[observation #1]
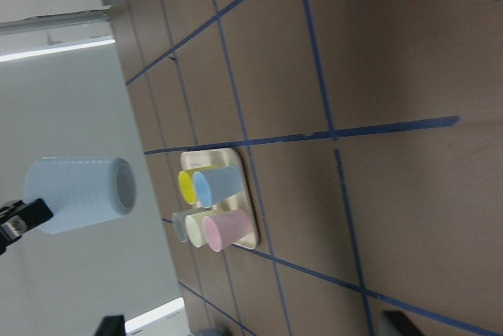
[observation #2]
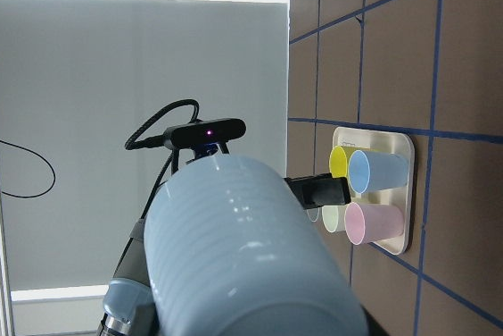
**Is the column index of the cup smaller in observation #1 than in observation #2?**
Yes

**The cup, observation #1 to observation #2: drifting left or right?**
Right

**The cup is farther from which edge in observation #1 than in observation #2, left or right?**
Right

